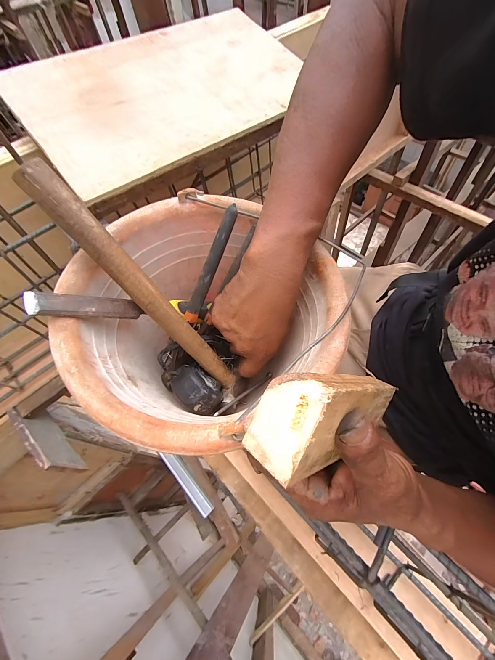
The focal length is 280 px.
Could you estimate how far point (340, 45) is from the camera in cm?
22.2

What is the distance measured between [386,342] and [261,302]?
0.249m

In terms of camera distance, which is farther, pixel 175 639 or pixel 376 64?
pixel 175 639

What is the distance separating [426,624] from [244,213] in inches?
29.53

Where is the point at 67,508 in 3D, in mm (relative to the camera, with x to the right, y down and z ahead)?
(-821, 828, 1263)

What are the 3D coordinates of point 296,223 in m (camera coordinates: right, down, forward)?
(0.045, -0.092, 0.249)

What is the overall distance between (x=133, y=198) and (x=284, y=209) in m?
0.479

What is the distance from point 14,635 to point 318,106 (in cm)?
140.7

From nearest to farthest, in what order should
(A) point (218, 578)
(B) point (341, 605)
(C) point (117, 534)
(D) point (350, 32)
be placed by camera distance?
(D) point (350, 32) < (B) point (341, 605) < (C) point (117, 534) < (A) point (218, 578)

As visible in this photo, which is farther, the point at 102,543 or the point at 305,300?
the point at 102,543

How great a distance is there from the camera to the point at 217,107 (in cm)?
66.9

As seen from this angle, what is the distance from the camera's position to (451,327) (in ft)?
0.853

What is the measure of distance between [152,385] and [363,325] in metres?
0.392

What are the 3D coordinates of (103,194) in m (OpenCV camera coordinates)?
(-0.269, -0.252, 0.555)

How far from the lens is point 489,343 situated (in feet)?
0.717

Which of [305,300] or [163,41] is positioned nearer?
[305,300]

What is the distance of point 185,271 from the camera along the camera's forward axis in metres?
0.357

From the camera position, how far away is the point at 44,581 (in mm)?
999

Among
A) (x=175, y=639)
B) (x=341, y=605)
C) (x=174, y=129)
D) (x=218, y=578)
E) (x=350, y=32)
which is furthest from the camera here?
(x=218, y=578)

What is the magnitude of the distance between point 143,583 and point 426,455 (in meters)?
1.720

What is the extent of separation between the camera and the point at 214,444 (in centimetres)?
19.2

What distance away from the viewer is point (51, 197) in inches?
8.85

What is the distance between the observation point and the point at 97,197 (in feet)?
1.802
